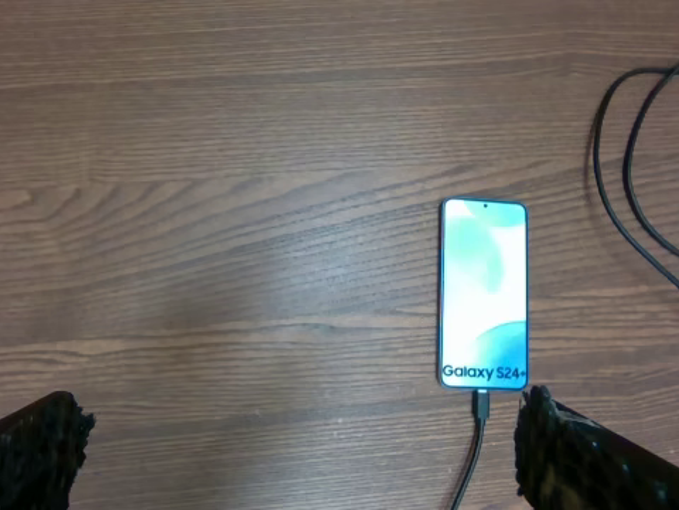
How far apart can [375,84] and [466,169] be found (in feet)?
0.360

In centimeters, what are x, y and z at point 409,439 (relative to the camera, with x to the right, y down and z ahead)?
(5.6, 14.9, 37.6)

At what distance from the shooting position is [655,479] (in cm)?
6.5

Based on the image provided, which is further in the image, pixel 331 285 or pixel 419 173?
pixel 419 173

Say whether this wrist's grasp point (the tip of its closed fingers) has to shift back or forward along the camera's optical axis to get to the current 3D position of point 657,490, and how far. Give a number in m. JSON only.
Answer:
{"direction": "back", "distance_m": 0.031}

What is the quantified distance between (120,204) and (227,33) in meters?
0.176

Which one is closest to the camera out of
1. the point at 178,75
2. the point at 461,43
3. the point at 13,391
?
the point at 13,391

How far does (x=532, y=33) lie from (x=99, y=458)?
52.4 centimetres

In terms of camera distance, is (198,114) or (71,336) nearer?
(71,336)

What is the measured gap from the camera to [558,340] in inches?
16.01

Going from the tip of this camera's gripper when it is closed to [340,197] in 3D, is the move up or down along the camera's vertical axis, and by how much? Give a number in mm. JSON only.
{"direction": "up", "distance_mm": 82}

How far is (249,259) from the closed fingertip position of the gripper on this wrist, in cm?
28.8

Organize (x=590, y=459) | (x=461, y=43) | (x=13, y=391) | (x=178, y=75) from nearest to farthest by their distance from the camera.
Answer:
(x=590, y=459), (x=13, y=391), (x=178, y=75), (x=461, y=43)

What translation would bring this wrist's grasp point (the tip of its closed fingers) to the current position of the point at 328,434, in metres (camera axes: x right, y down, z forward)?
(-0.001, 0.109, 0.271)

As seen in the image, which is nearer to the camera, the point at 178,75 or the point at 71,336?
the point at 71,336

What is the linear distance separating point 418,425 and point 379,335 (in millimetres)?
79

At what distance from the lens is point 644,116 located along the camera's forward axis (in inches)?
17.60

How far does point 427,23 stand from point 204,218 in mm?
271

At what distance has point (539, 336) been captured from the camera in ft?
1.327

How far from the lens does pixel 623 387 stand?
411 millimetres

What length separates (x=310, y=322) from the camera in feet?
1.229

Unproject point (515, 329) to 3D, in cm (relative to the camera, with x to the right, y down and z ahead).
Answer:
(14.6, 6.2, 39.3)

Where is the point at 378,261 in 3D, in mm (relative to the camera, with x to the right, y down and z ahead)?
(32, 5, 390)

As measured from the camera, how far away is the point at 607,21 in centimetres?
45.6

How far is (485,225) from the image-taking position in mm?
400

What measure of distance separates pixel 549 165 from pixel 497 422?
0.231m

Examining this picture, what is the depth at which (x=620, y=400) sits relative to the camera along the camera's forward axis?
409 mm
